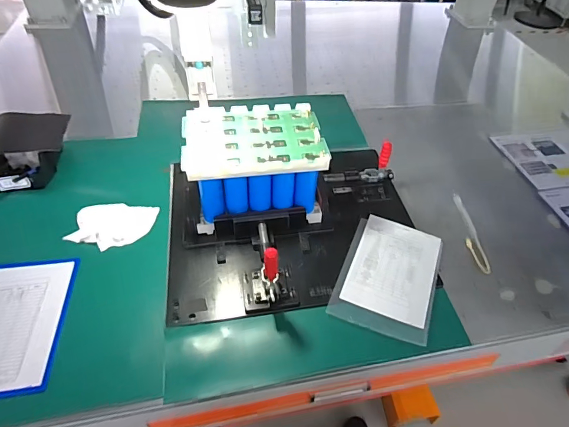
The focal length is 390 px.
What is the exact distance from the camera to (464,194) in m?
0.830

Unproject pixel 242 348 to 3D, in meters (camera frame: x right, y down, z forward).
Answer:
(-0.061, 0.207, 0.621)

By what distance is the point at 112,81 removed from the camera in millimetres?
1740

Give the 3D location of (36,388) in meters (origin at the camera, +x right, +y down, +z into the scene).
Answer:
(-0.331, 0.235, 0.570)

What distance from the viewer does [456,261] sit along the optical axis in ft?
2.371

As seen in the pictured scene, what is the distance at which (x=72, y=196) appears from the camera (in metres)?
0.826

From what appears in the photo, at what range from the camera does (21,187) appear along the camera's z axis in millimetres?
791

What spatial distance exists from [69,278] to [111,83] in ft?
4.263

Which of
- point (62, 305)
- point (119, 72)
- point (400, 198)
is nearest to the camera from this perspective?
point (62, 305)

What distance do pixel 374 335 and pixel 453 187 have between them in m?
0.430

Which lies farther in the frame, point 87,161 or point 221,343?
point 87,161

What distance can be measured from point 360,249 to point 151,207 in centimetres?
41.6

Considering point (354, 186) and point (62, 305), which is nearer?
point (62, 305)

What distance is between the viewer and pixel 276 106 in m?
0.765

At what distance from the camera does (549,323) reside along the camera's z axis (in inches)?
25.72

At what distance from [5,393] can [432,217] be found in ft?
2.436

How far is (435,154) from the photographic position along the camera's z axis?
3.200 feet

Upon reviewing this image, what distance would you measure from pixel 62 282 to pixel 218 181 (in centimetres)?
30.4

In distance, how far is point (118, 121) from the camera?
6.042 feet

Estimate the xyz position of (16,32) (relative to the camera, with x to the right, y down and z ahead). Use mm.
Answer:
(-832, -570, 1289)

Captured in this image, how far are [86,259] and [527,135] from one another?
1048 mm

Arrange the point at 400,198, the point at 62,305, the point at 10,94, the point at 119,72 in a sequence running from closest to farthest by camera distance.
the point at 62,305 → the point at 400,198 → the point at 10,94 → the point at 119,72

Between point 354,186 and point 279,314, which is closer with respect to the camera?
point 279,314
